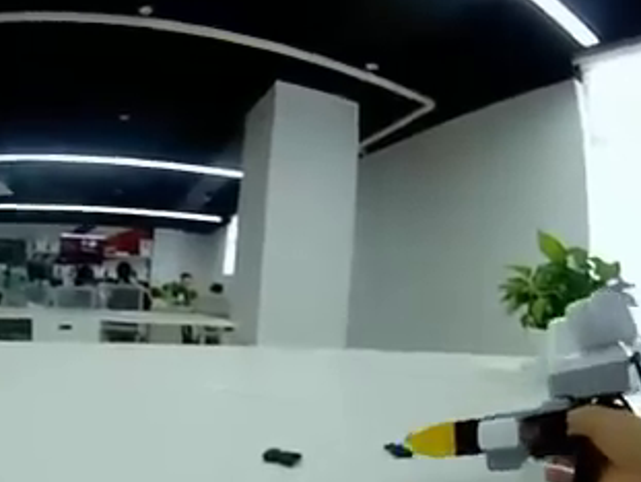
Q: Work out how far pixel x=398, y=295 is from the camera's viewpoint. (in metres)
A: 3.55
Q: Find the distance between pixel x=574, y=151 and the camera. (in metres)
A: 2.35
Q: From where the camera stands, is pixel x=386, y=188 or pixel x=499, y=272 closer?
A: pixel x=499, y=272
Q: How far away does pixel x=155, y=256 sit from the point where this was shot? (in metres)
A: 5.15
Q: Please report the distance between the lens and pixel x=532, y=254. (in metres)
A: 2.52
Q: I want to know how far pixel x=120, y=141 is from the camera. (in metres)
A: 4.28
